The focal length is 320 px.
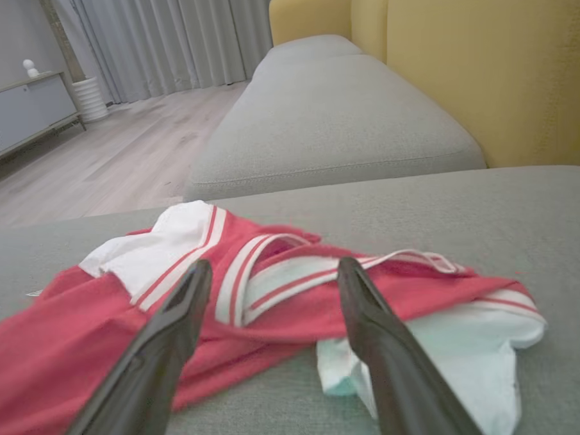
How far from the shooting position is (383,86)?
84.7 cm

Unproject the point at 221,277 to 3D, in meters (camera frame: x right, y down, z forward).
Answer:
(-0.043, 0.038, 0.194)

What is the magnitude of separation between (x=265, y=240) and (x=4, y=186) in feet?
7.81

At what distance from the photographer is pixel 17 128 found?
2045mm

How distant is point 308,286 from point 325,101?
2.198 ft

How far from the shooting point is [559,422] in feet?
0.51

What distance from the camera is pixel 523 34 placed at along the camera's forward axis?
48.8 cm

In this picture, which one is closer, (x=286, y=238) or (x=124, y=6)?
(x=286, y=238)

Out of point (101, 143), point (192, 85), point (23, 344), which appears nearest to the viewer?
point (23, 344)

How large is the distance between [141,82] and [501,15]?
3.83m

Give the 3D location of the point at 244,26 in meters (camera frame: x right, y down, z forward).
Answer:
(-0.464, -1.921, 3.286)

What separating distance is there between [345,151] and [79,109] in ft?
9.84

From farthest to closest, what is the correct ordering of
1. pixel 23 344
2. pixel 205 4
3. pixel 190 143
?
pixel 205 4, pixel 190 143, pixel 23 344

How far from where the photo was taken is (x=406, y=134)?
58.4 centimetres

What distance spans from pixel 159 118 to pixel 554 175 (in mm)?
2797

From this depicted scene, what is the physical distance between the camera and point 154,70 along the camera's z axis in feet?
11.53

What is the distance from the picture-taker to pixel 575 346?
0.19m

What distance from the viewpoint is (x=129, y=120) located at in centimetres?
278.0

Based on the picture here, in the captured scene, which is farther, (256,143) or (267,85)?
(267,85)

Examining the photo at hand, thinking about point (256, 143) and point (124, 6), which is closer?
point (256, 143)

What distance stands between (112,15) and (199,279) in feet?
13.75

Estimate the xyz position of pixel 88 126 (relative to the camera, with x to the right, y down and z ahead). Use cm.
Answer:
(-189.1, -85.6, 288.6)

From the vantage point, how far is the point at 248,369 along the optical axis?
0.19 meters
